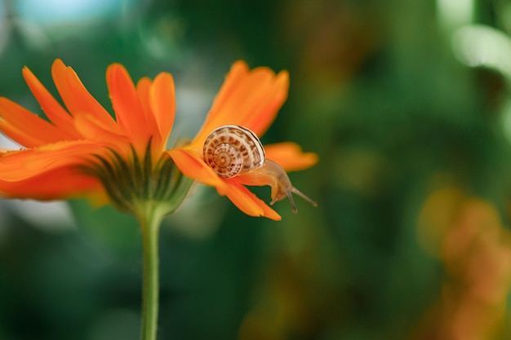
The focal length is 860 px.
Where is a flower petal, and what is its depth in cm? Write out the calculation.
Location: (222, 184)
Edge pixels: (168, 151), (279, 219)
Apparent span = sqrt((279 - 168)^2 + (219 - 151)^2) = 130 px
Real span ≈ 2.2 cm
Depth = focal length * real span / apparent span = 860 * 2.2 / 130 = 14.6 cm
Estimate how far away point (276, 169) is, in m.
0.179
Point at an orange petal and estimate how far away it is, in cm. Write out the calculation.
Location: (246, 100)
Edge pixels: (192, 143), (287, 73)
Apparent span = sqrt((287 - 192)^2 + (143 - 73)^2) = 118 px
Real span ≈ 2.4 cm
Depth = focal length * real span / apparent span = 860 * 2.4 / 118 = 17.5 cm
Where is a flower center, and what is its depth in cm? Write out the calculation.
Location: (139, 180)
Edge pixels: (82, 166), (188, 191)
Apparent span = sqrt((188 - 82)^2 + (191 - 166)^2) = 109 px
Real span ≈ 2.2 cm
Depth = focal length * real span / apparent span = 860 * 2.2 / 109 = 17.4 cm
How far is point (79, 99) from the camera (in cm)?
15.5
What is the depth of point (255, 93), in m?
0.174
